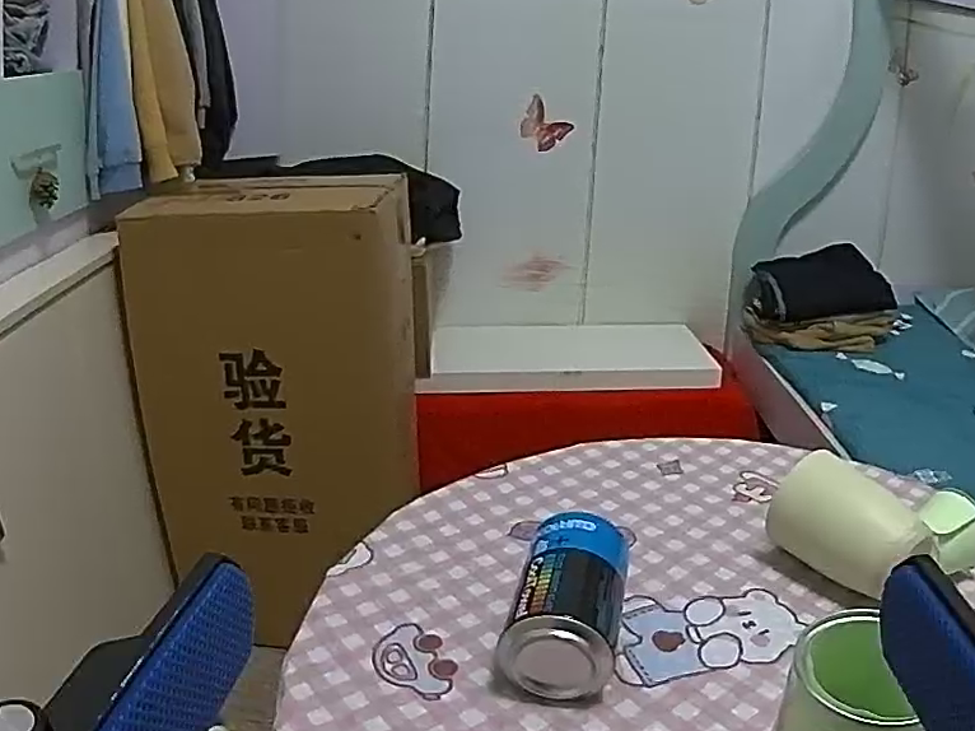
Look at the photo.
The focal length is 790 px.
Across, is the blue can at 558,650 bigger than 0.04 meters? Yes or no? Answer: yes
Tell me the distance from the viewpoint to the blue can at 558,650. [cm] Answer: 40.3
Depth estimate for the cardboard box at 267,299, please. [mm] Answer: 1145
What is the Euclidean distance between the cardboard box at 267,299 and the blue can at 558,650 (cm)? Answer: 89.6
